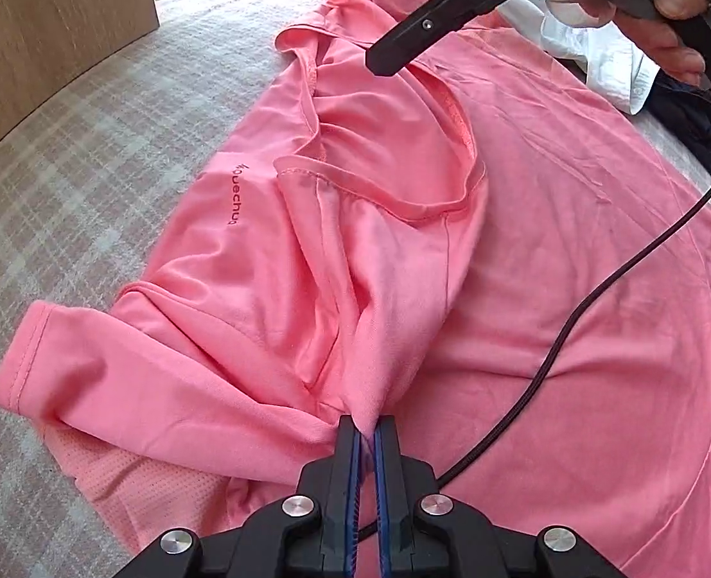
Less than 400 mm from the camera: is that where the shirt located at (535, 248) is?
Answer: Yep
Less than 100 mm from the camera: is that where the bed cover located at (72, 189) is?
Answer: Nope
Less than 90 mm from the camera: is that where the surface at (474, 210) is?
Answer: Nope
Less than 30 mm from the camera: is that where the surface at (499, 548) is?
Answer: Nope
